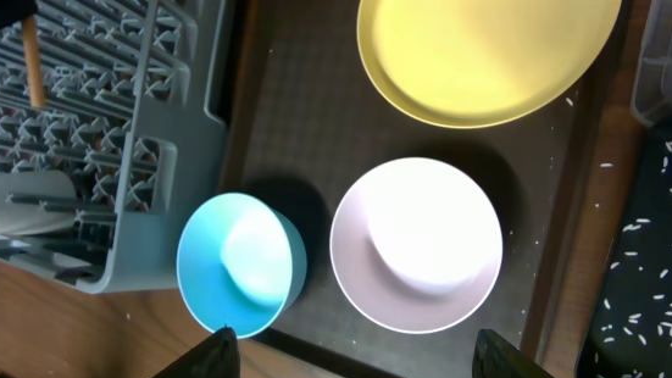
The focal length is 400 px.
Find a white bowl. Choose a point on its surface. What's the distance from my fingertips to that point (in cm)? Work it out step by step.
Where the fingertips would meet: at (350, 363), depth ≈ 9.5 cm
White bowl: at (416, 232), depth ≈ 30.7 cm
Ahead = object depth - fingertip depth = 30.7 - 9.5 = 21.2 cm
Right of the fingertips ≈ 5.1 cm
Down from the fingertips ≈ -2.4 cm
Distance = sqrt(ahead^2 + right^2 + down^2) = sqrt(21.2^2 + 5.1^2 + (-2.4)^2) = 21.9 cm
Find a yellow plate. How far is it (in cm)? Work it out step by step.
Position in the image: (472, 60)
Edge pixels: (364, 64), (590, 64)
Size in the image = 590 - 364 = 226 px
Real size ≈ 16.3 cm
Depth = focal length * real size / size in the image = 400 * 16.3 / 226 = 28.8 cm
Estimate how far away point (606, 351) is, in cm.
26.2
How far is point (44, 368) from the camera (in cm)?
49.0
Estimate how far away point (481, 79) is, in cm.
30.0
